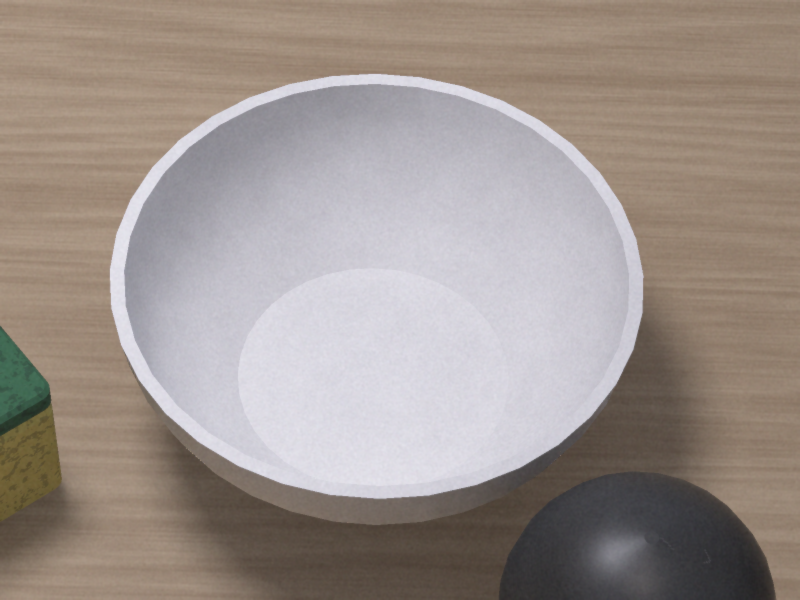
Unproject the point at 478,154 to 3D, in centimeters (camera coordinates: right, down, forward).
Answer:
(1.8, -3.3, 58.5)

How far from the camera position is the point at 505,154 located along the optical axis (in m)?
0.582

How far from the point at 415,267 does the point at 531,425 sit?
54 mm

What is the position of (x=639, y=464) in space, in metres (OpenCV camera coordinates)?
(0.053, 0.036, 0.570)

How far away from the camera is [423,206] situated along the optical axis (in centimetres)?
59.3

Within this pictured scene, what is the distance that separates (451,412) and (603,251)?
0.049 metres

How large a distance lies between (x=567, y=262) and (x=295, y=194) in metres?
0.065

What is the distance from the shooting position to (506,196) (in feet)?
1.921

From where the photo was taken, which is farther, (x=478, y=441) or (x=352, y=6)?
(x=352, y=6)

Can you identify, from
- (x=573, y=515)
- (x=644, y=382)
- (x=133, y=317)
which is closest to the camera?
(x=573, y=515)

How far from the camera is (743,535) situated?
50.5 cm

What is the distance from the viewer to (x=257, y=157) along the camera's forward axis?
0.582 metres

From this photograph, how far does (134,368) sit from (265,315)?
0.203ft

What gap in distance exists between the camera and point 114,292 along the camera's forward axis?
0.542 m

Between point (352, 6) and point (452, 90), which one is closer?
point (452, 90)

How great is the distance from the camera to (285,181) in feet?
1.930

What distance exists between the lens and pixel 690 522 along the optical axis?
19.60 inches

